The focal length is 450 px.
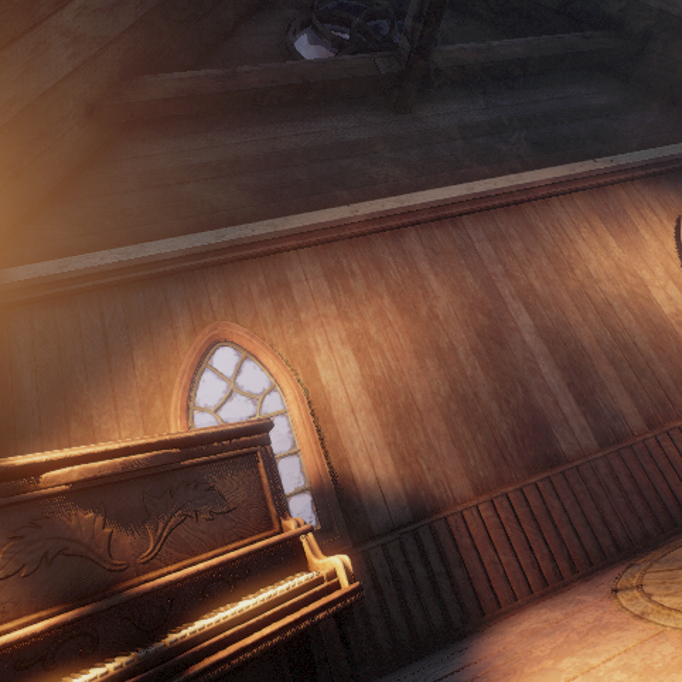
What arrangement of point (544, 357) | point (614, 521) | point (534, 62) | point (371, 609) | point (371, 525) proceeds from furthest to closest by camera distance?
point (534, 62) > point (544, 357) > point (614, 521) > point (371, 525) > point (371, 609)

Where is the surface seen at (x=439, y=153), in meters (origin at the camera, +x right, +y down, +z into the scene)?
(1.25, -2.41, 5.74)

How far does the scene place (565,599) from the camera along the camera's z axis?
3.59m

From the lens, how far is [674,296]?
5328mm

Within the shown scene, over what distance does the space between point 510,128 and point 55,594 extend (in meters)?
6.77

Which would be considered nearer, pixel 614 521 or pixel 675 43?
pixel 614 521

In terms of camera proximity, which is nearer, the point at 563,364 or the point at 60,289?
the point at 60,289

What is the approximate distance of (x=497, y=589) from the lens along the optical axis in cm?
380

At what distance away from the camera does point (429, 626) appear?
3.62 metres

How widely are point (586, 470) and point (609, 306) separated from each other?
1.94m

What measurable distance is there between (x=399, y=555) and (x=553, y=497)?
1.52 meters

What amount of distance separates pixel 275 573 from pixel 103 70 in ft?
16.0

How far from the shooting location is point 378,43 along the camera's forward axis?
629 cm

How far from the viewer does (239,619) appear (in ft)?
6.76

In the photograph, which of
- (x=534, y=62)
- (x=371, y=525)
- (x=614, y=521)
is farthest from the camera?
(x=534, y=62)

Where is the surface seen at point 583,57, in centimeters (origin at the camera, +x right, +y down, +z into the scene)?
(334, -393, 618)

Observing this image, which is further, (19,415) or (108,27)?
(108,27)

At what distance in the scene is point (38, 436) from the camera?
12.3 feet

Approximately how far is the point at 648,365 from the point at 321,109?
4.87 metres

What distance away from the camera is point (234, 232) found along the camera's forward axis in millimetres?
4685

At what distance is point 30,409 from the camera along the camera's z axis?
3.82 meters

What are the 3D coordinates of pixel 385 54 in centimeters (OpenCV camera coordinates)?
(55, -355, 549)

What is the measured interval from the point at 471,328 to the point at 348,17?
506cm
